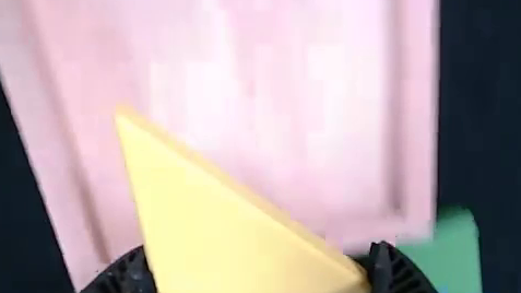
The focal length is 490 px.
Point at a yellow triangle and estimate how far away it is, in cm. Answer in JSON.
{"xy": [253, 289], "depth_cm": 11.9}
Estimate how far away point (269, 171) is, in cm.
16.7
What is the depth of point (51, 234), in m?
0.16
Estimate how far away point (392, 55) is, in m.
0.16
